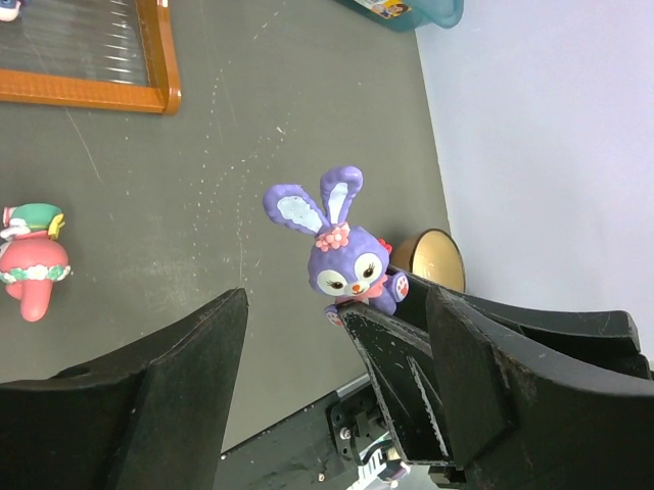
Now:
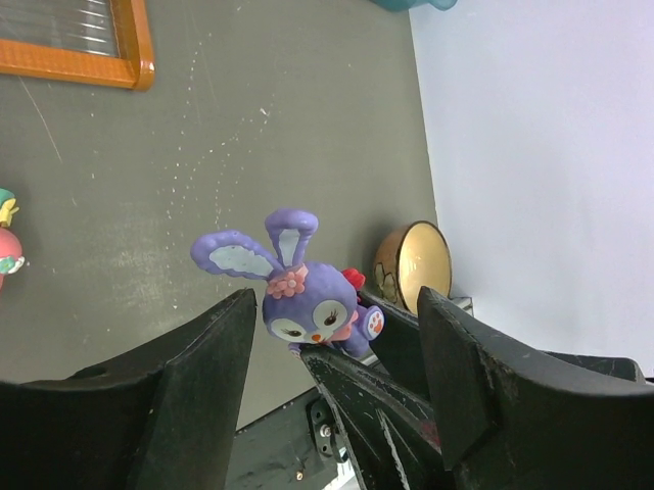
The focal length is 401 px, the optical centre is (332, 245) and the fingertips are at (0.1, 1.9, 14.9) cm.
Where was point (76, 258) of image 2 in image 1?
[113, 268]
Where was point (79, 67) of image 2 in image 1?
[116, 96]
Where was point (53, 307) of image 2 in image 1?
[94, 312]
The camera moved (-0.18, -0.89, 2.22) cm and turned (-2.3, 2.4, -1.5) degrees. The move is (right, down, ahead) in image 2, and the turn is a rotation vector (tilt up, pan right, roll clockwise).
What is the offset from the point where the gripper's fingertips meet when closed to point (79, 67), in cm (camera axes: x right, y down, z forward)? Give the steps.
Same point in image 1: (116, 96)
Lens distortion: small, but the shift is too small to rely on once the turn is undone
Estimated depth ≈ 28.1 cm
Right of the camera ≈ -18.0 cm
Down from the camera ≈ -12.7 cm
From the fingertips = (right, down, depth) − fingertips = (-18.0, -12.7, 28.1) − (0.1, 1.9, 14.9) = (-18.1, -14.6, 13.2) cm
If I closed now, would that point be between the fingertips? no
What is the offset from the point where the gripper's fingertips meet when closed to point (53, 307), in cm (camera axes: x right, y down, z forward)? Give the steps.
Same point in image 1: (94, 312)
Lens distortion: small
Corrected for the turn = (94, 312) rotated by (2.3, -2.4, 1.5) degrees = (71, 291)
Disparity in x = 71 − 53 = 18 px
Pixels from centre = 71 − 332 = -261 px
Depth = (focal length × move right − pixels from centre × move ahead) ÷ disparity = (401 × (-0.18) − (-261) × 2.22) ÷ 18 = (-72.18 − (-579.42)) ÷ 18 = 507.24 ÷ 18 = 28.2 cm
Right of the camera ≈ -19.9 cm
Down from the camera ≈ 4.4 cm
From the fingertips = (right, down, depth) − fingertips = (-19.9, 4.4, 28.2) − (0.1, 1.9, 14.9) = (-20.0, 2.5, 13.3) cm
If I closed now, would that point be between the fingertips? no
